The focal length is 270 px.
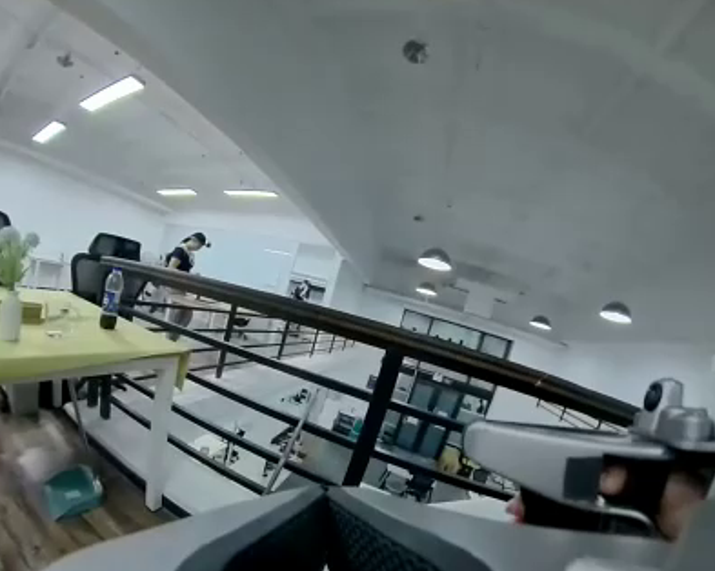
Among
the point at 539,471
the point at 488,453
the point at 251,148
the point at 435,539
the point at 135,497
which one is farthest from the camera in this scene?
the point at 251,148

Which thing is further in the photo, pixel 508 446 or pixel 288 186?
pixel 288 186

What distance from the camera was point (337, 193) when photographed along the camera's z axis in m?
3.60

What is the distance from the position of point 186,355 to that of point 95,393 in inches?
40.52

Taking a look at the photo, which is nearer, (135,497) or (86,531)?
(86,531)

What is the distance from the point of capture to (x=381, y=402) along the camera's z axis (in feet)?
2.64

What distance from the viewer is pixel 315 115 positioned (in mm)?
2458

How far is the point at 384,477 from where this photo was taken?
5.09 meters

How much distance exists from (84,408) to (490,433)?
6.496 feet

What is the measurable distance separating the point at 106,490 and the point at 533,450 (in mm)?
1505

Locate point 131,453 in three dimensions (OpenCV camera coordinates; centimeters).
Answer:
(-108.3, 76.1, 88.4)

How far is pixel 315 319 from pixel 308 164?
2.39 metres

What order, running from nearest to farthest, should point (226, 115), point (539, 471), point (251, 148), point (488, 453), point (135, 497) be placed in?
point (539, 471) → point (488, 453) → point (135, 497) → point (226, 115) → point (251, 148)

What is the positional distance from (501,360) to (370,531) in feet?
2.69

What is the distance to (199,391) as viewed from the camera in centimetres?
187.4

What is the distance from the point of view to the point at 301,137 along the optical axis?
2.49 m

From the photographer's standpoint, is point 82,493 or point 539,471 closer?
point 539,471

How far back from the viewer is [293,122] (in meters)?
2.31

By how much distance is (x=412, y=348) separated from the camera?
805 mm

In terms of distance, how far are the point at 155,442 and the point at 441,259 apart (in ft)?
13.64

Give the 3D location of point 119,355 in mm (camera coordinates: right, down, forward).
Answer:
(-651, 160, 572)

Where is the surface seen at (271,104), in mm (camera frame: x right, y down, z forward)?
(-609, -1446, 2004)

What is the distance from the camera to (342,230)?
14.537ft
